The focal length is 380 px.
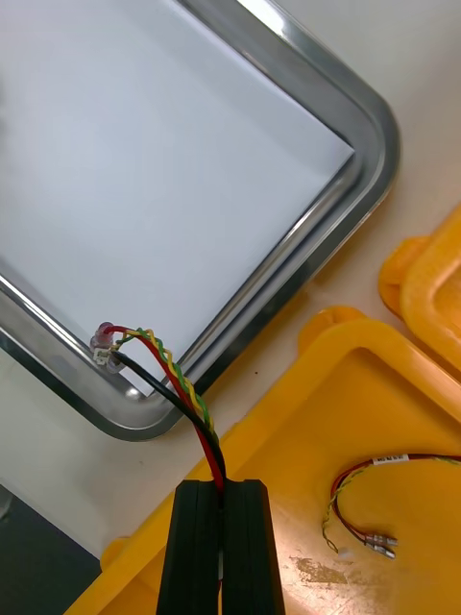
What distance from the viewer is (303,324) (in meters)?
0.25

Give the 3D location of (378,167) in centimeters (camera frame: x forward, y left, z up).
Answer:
(19.8, -8.3, 7.4)

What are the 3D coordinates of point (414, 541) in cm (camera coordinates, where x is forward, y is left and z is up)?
(27.1, -13.9, -17.0)

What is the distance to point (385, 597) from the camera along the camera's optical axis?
0.28m

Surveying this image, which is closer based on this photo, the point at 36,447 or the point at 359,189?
the point at 359,189

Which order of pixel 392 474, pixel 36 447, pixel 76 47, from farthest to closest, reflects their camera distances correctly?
pixel 36 447 > pixel 392 474 > pixel 76 47

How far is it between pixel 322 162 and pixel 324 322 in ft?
0.32

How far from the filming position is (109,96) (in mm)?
235

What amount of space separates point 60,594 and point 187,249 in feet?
1.08

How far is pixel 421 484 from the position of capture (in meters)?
0.26

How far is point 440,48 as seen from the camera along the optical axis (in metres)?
0.21

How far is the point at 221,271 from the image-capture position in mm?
249

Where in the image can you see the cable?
[164, 367]

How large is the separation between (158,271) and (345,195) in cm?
12.6

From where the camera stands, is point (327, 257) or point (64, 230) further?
point (64, 230)

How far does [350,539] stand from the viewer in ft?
0.91

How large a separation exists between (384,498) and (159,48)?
13.07 inches

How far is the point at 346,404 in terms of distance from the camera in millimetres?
257
